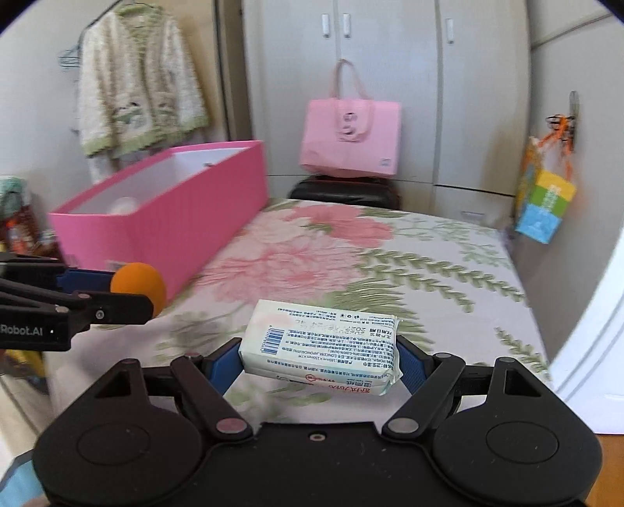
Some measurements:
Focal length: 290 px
Let me know the depth of the spot at pixel (x=254, y=397).
Approx. 0.195 metres
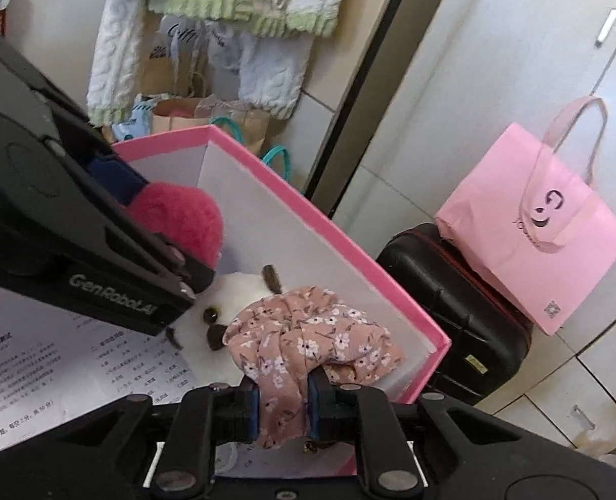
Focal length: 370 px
Let me know the depth of the spot at pixel (x=270, y=406).
Approx. 0.108 metres
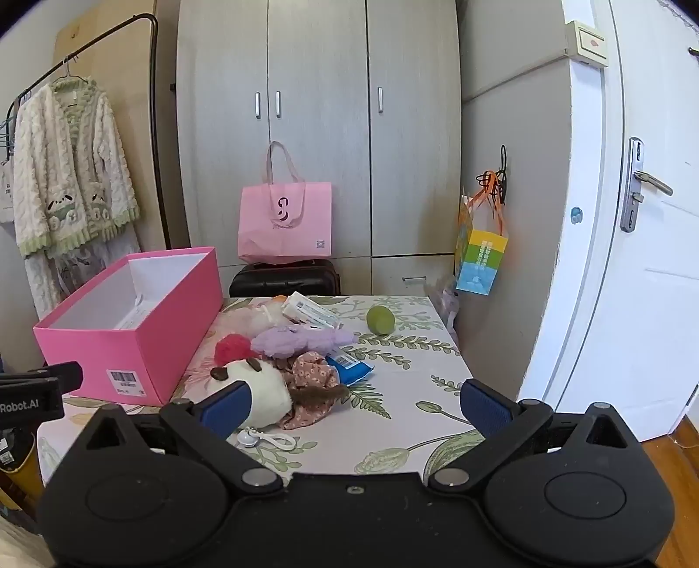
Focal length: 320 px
Let me know the depth of the spot at pixel (x=184, y=223).
Approx. 1.312 metres
